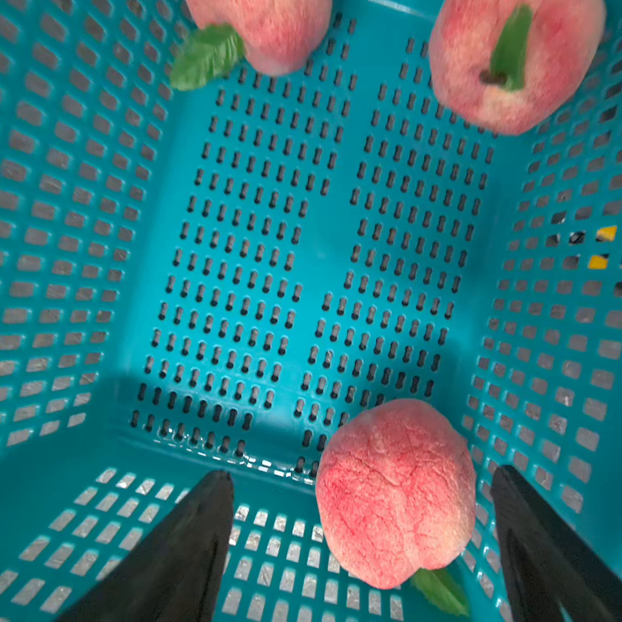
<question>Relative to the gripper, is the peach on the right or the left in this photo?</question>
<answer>Right.</answer>
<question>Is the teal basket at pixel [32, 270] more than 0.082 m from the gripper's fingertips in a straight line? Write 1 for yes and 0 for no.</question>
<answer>1</answer>
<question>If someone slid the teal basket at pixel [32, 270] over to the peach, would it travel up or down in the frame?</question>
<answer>Down.</answer>
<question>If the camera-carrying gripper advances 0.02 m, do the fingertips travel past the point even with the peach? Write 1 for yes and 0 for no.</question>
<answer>0</answer>
